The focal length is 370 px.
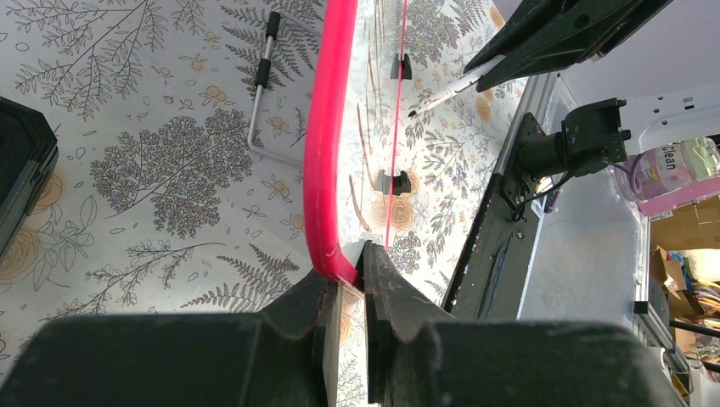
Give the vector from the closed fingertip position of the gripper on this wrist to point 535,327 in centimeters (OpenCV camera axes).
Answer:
(1.8, -0.8, -11.6)

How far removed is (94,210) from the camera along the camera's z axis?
240mm

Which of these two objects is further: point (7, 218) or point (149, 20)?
point (149, 20)

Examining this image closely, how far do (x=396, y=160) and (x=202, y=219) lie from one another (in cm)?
22.7

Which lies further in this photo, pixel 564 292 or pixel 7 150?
pixel 564 292

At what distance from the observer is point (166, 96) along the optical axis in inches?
11.08

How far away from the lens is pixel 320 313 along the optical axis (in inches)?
3.03

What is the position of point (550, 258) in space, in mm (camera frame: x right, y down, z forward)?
(311, 84, 598)

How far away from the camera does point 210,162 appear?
29.2cm

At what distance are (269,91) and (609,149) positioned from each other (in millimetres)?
434

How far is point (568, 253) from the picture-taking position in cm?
64.1

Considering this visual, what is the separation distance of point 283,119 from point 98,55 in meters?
0.144

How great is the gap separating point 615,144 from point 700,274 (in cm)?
354.1

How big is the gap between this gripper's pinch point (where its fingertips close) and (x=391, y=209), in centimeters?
25.7

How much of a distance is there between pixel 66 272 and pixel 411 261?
30.1 centimetres

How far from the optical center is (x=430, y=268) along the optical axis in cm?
42.4

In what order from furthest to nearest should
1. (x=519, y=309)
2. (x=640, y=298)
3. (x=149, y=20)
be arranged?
(x=640, y=298) → (x=519, y=309) → (x=149, y=20)

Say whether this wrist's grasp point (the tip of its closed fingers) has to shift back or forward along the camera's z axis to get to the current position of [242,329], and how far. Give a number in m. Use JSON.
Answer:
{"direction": "back", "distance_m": 0.116}

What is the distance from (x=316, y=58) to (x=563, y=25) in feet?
0.758

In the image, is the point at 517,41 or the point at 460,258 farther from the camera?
the point at 460,258

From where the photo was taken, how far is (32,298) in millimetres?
214

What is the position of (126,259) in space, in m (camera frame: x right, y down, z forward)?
(-0.160, 0.035, 0.245)

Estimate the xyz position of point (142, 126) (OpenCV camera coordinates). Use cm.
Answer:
(-16.2, -6.0, 26.7)

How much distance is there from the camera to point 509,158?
567mm

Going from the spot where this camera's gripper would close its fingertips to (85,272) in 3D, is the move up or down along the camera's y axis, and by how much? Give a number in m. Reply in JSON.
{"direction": "down", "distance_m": 0.023}

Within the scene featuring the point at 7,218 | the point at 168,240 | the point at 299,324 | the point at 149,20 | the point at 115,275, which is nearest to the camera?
the point at 299,324

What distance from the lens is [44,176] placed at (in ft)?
0.689
